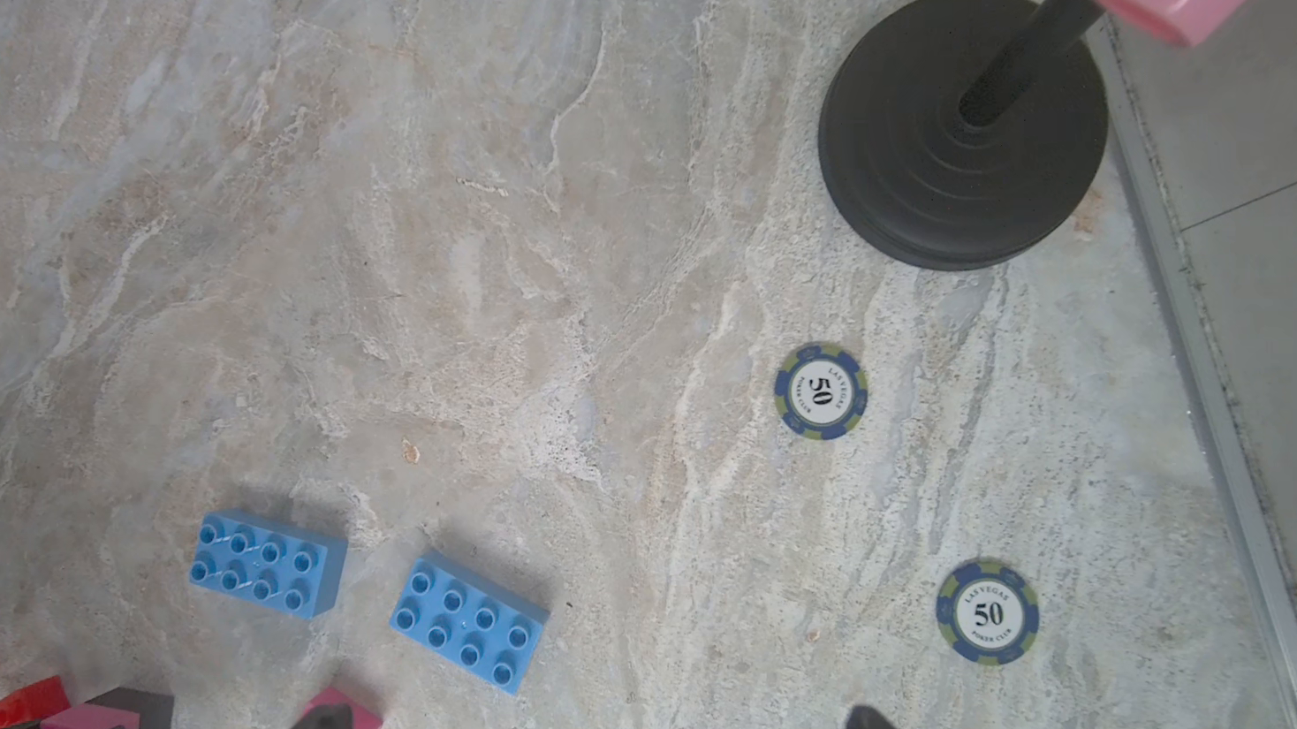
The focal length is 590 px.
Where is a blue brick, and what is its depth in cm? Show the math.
Position in the image: (458, 612)
Opposite edges: (404, 586), (532, 654)
Size in the image = sqrt((532 - 404)^2 + (654 - 586)^2) = 145 px
True size ≈ 6.3 cm
Distance from the camera = focal length * true size / size in the image = 590 * 6.3 / 145 = 25.6 cm
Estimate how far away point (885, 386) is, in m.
0.27
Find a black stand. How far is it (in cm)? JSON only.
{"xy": [959, 145], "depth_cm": 25.1}
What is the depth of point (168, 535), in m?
0.30
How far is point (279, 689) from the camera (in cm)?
29.1
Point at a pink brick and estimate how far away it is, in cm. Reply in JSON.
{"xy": [369, 723], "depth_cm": 28.0}
